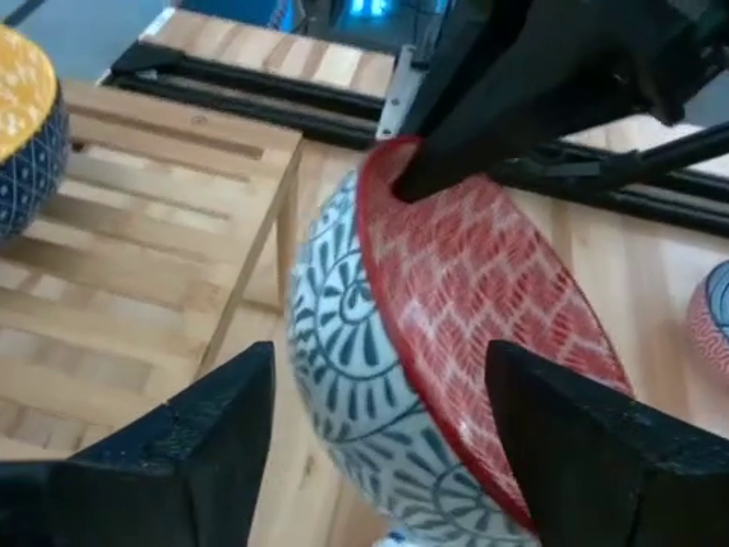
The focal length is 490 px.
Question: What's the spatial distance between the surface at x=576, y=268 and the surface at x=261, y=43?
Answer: Roughly 49.0cm.

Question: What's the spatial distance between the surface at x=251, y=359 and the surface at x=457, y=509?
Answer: Roughly 5.5cm.

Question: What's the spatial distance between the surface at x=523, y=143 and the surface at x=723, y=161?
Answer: Roughly 61.7cm.

